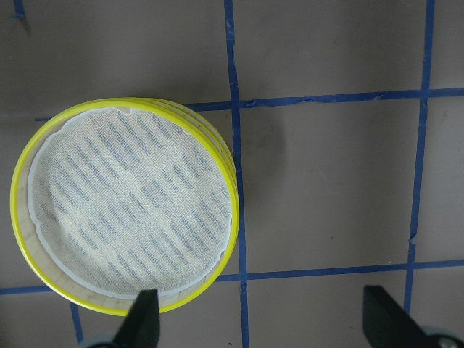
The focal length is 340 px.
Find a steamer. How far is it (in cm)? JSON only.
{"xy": [124, 210], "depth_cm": 36.5}
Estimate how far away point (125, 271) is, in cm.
37.5
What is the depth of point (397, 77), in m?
0.414
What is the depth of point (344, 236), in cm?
46.5
